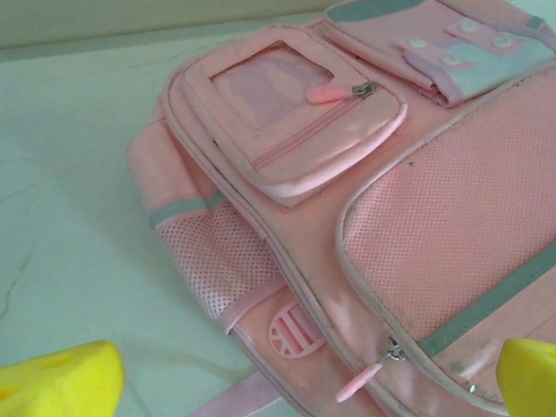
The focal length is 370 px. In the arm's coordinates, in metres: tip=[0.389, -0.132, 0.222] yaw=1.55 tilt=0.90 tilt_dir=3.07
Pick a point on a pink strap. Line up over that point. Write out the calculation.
Pink strap: pixel (253, 394)
Spot straight below the gripper: (298, 378)
Offset right in the picture ~ -0.031 m
Offset up in the picture ~ -0.010 m
Picture right, in the arm's axes = (cos(yaw), sin(yaw)) = (cos(1.55), sin(1.55)) = (0.021, 1.000)
Picture up, in the arm's axes = (-sin(yaw), cos(yaw)) = (-1.000, 0.021)
Move = offset right * picture right + offset up * picture up = -0.031 * (0.021, 1.000) + (-0.010) * (-1.000, 0.021) = (0.009, -0.031) m
New position = tip + move = (0.389, -0.132) + (0.009, -0.031) = (0.398, -0.163) m
Distance to move = sqrt(0.009**2 + (-0.031)**2) = 0.032 m
Lined up before moving (within 0.02 m)? 0.032 >= 0.02, so no
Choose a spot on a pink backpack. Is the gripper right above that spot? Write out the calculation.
Pink backpack: pixel (371, 179)
Spot straight below the gripper: (298, 378)
Offset right in the picture ~ 0.041 m
Offset up in the picture ~ 0.103 m
Picture right, in the arm's axes = (cos(yaw), sin(yaw)) = (cos(1.55), sin(1.55)) = (0.021, 1.000)
Picture up, in the arm's axes = (-sin(yaw), cos(yaw)) = (-1.000, 0.021)
Move = offset right * picture right + offset up * picture up = 0.041 * (0.021, 1.000) + 0.103 * (-1.000, 0.021) = (-0.102, 0.043) m
New position = tip + move = (0.389, -0.132) + (-0.102, 0.043) = (0.287, -0.089) m
Distance to move = sqrt((-0.102)**2 + 0.043**2) = 0.111 m
Lined up (within 0.02 m)? 0.111 >= 0.02, so no
